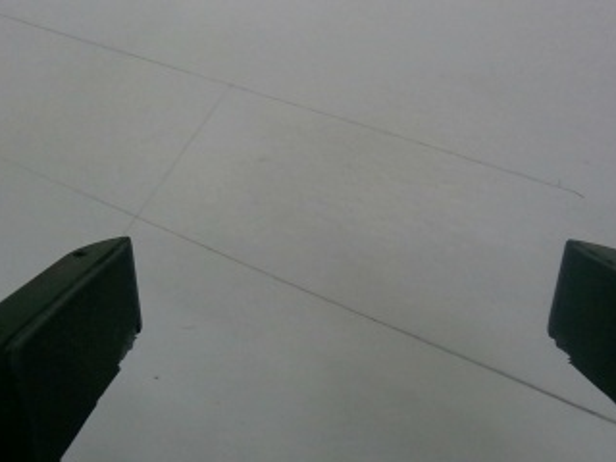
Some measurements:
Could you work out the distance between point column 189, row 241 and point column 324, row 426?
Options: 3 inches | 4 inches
4 inches
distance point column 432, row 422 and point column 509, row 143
5 inches.
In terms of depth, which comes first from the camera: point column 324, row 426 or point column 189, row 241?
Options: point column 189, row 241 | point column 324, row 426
point column 324, row 426
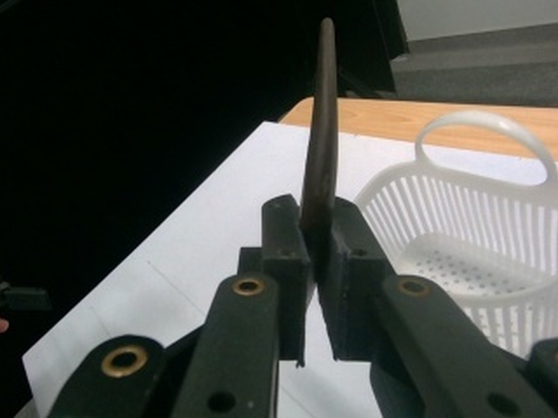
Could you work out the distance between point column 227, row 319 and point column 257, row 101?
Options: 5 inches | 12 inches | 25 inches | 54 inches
54 inches
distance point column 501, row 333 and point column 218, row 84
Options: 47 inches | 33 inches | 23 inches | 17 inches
47 inches
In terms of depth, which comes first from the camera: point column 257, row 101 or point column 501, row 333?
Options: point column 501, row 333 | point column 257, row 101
point column 501, row 333
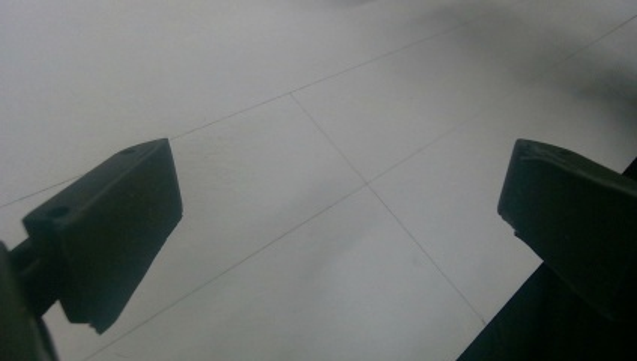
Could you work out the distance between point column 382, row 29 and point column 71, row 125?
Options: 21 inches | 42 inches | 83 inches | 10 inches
10 inches
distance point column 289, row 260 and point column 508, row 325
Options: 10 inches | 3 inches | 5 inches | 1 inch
5 inches
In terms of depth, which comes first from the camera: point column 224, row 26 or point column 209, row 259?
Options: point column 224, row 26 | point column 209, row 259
point column 209, row 259
